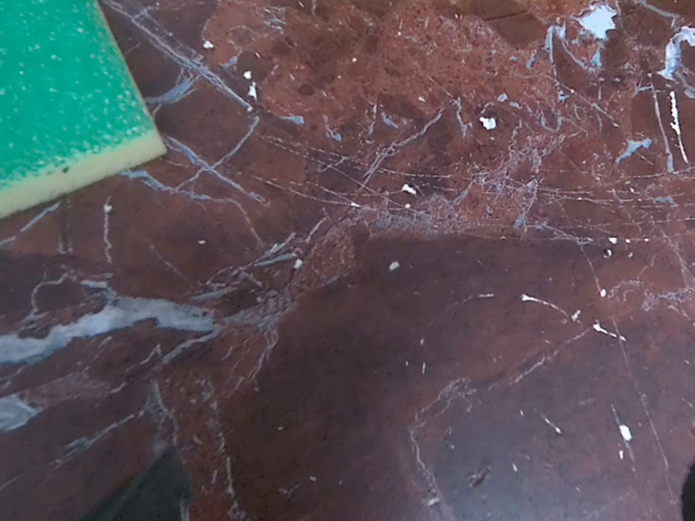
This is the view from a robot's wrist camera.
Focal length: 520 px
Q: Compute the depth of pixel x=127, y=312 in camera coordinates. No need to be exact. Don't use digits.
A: Sixteen centimetres.
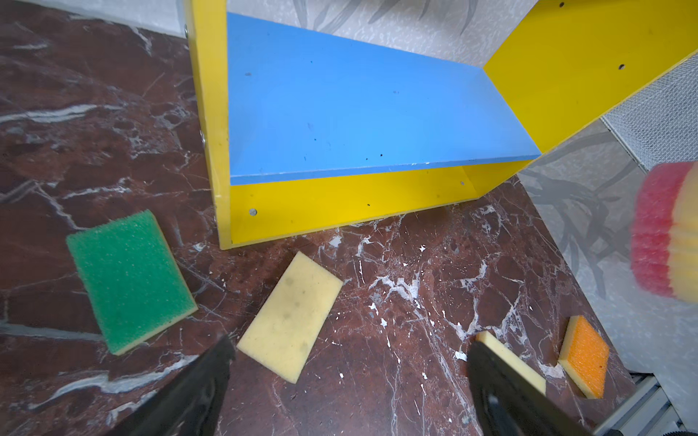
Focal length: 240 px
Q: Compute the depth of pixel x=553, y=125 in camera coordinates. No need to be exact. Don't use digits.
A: Forty centimetres.
